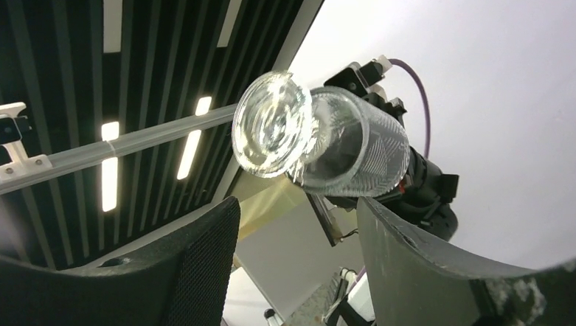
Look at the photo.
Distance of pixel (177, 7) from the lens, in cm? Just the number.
186.5
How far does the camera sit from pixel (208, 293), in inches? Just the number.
3.9
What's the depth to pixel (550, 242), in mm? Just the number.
575
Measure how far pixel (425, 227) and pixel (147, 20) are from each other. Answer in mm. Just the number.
1942
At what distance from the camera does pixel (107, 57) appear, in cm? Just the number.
183.7
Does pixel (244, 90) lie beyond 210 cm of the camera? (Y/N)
Y
